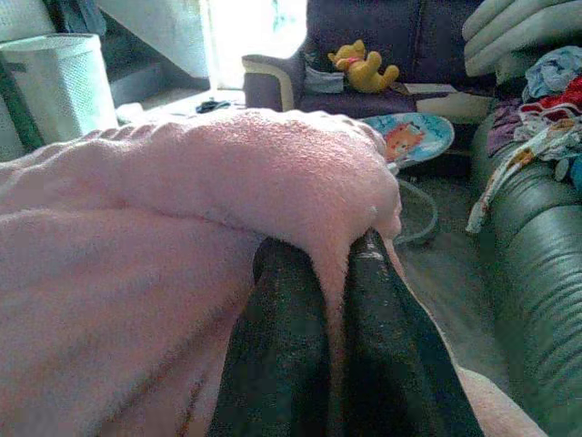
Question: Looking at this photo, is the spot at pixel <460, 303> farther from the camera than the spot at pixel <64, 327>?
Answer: Yes.

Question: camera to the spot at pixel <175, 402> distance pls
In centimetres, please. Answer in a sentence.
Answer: The spot at pixel <175, 402> appears at a camera distance of 7.9 centimetres.

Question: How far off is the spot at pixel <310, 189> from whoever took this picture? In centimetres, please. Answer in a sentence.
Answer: Relative to the camera, the spot at pixel <310, 189> sits at a depth of 7.3 centimetres.

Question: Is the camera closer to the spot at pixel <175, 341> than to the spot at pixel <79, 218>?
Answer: Yes.

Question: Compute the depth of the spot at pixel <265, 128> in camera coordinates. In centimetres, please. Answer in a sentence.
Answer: From where the picture was taken, the spot at pixel <265, 128> is about 9.5 centimetres away.

